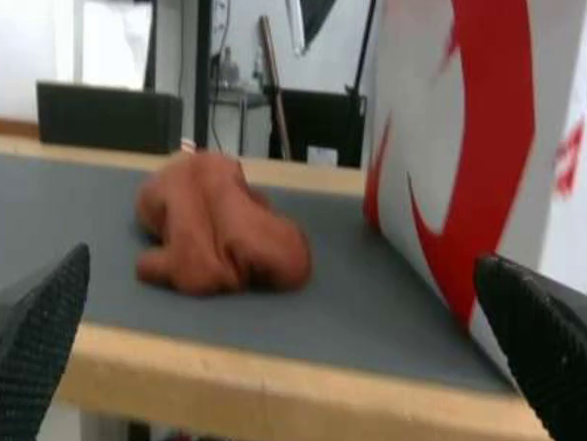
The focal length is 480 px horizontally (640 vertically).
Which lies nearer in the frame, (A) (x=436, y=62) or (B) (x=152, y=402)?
(B) (x=152, y=402)

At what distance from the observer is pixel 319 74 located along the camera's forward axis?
2788 millimetres

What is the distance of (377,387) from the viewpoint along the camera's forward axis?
0.708 ft

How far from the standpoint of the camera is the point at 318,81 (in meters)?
2.795

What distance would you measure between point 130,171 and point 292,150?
227.4 centimetres

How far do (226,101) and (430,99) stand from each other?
5.305ft

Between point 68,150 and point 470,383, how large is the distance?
689 millimetres

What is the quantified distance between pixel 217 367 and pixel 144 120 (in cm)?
62.5

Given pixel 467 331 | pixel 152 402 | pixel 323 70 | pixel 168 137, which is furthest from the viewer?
pixel 323 70

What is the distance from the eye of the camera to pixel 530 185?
22.2 cm

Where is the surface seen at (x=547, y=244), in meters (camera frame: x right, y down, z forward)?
(0.105, 0.008, 0.212)

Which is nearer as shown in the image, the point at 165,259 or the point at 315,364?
the point at 315,364

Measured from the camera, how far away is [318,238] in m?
0.421

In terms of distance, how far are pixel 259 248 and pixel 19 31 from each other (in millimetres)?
820

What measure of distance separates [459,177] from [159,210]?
19.3cm

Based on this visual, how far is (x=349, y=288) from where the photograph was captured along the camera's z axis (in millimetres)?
316

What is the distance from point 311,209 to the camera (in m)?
0.528

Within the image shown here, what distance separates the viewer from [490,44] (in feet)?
0.831

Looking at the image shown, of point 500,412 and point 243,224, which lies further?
point 243,224

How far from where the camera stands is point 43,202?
428mm

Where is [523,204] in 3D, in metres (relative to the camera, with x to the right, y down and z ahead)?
(0.102, -0.005, 0.227)

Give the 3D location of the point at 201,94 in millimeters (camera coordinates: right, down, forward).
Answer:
(-286, -286, 1436)

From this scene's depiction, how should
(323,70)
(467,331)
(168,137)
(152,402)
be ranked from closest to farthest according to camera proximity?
(152,402) → (467,331) → (168,137) → (323,70)
